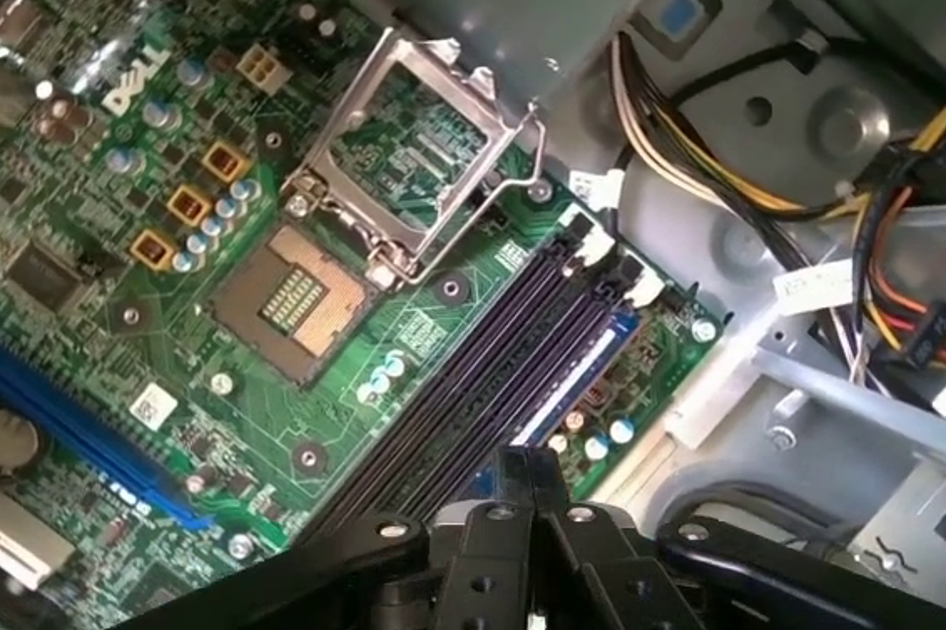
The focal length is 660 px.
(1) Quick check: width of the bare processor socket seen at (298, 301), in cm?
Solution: 4.1 cm
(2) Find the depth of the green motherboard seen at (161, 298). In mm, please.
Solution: 217 mm
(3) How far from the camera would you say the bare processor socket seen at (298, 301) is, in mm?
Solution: 218 mm
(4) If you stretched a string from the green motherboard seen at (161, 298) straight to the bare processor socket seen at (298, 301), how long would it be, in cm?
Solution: 4.5 cm
